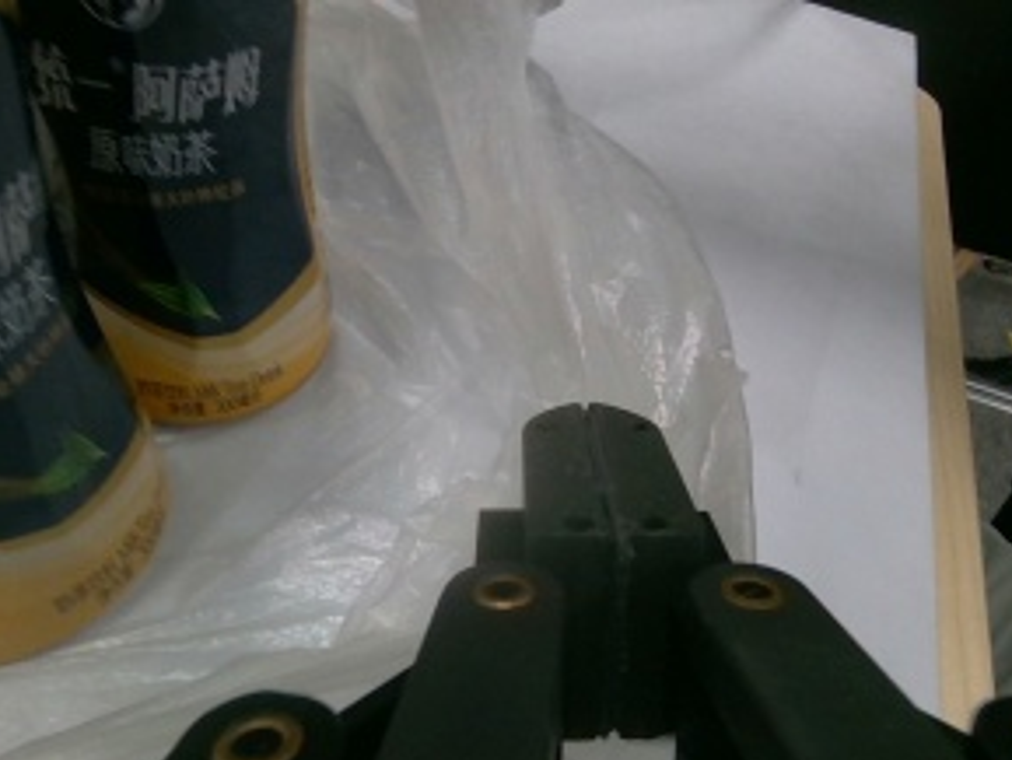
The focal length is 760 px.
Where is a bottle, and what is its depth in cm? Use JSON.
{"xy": [162, 85], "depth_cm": 11.6}
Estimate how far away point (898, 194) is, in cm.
29.4
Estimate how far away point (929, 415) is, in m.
0.220
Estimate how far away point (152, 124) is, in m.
0.120
